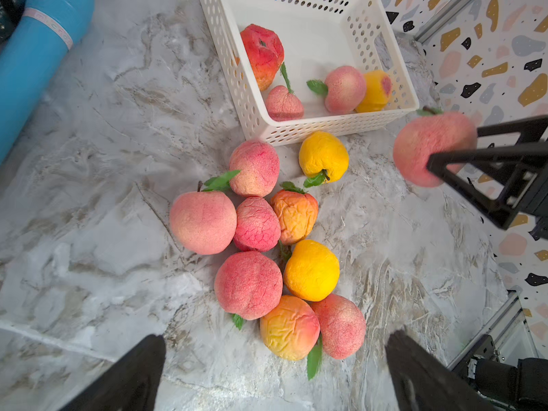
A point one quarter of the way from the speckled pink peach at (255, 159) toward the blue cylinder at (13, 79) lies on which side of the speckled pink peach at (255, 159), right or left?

left

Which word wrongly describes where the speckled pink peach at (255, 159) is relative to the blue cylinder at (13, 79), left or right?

left

